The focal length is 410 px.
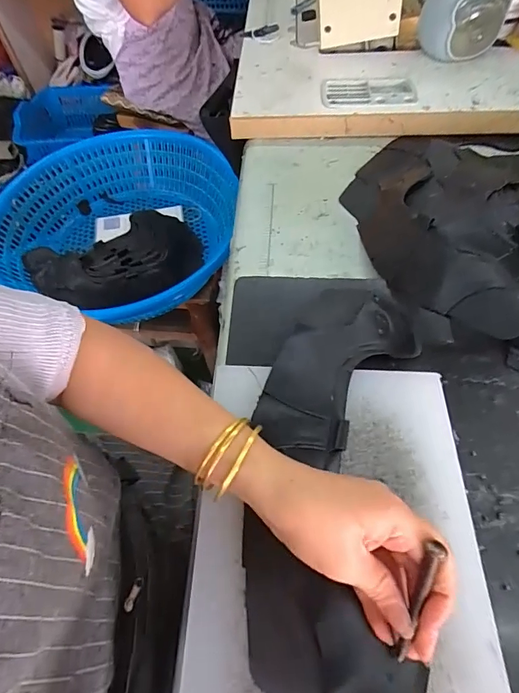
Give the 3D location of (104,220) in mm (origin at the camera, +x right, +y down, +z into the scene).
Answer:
(-376, -309, 941)

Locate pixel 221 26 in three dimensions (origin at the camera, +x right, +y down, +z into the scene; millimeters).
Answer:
(-101, -852, 998)

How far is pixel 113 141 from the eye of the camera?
36.73 inches

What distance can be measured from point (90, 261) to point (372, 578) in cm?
79.7

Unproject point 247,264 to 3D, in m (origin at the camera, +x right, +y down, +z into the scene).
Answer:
(-0.016, -0.105, 0.504)

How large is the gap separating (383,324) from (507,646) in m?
0.246

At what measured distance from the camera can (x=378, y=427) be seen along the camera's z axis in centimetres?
34.4

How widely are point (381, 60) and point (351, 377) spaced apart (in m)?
0.631

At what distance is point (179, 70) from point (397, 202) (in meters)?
0.815

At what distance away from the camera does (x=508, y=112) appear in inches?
23.58

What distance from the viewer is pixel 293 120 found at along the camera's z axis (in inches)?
23.95

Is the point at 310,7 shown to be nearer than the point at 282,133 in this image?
No

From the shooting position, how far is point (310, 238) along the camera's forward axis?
52.4 cm

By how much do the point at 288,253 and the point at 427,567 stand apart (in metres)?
0.363

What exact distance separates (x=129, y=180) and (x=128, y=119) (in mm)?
306

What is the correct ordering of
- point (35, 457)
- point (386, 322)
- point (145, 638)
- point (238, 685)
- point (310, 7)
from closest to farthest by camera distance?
point (35, 457) < point (238, 685) < point (145, 638) < point (386, 322) < point (310, 7)

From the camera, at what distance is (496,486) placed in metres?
0.347

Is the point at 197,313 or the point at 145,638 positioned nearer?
the point at 145,638

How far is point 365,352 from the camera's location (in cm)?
37.9

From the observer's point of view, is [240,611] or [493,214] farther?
[493,214]

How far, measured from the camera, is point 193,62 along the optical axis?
3.185 ft

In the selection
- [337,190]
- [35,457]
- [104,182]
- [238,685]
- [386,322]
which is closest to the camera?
[35,457]

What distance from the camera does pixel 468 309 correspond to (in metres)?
0.368
